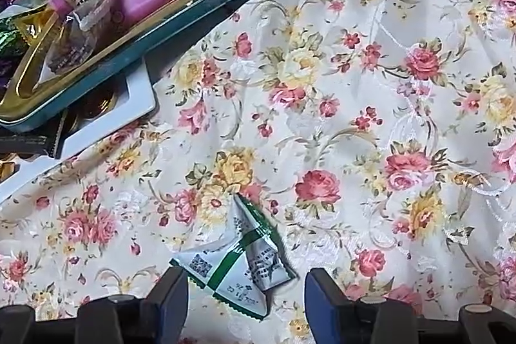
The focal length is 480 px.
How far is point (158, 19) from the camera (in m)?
0.335
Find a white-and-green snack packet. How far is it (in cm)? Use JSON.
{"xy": [238, 266], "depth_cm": 26.0}
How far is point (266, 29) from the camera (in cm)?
32.2
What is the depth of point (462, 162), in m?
0.247
